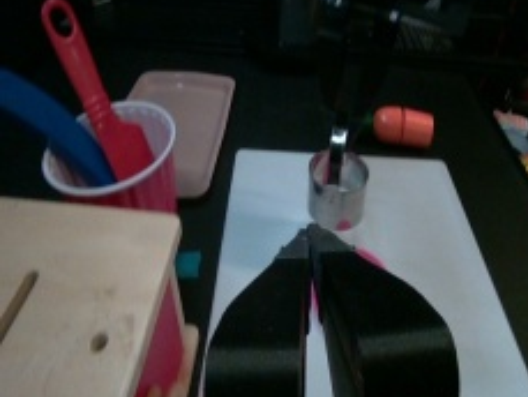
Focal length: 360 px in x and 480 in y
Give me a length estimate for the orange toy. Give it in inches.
2.8
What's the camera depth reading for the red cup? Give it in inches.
10.6
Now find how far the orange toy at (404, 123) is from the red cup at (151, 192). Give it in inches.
12.5
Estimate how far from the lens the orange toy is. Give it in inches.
18.0
